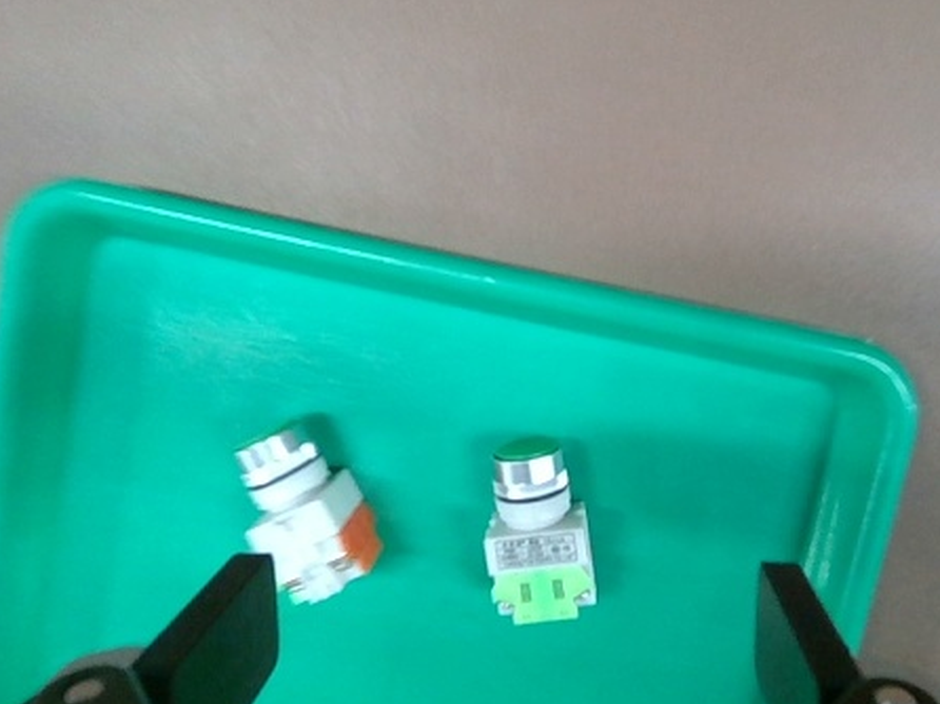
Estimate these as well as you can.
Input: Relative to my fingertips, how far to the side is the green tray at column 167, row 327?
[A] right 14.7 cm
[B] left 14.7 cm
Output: [B]
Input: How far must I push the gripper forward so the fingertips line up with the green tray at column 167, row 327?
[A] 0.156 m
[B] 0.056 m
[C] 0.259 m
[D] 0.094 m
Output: [A]
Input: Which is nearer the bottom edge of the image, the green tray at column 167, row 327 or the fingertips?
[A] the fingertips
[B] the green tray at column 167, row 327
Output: [A]
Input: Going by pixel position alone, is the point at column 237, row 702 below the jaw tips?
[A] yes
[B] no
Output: [A]
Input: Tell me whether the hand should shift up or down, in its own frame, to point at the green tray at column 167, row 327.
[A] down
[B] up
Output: [B]
